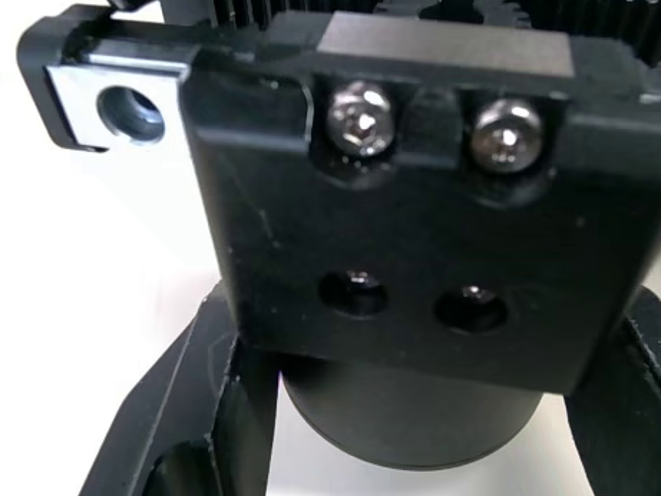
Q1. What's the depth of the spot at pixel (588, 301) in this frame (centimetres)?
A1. 5.5 centimetres.

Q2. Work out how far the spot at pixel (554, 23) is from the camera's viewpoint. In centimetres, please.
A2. 7.3 centimetres.

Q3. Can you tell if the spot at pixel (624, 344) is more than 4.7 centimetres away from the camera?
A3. Yes.

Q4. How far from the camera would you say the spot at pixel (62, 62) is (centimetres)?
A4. 6.4 centimetres.

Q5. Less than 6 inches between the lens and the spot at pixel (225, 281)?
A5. Yes.

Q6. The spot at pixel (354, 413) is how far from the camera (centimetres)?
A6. 8.6 centimetres.

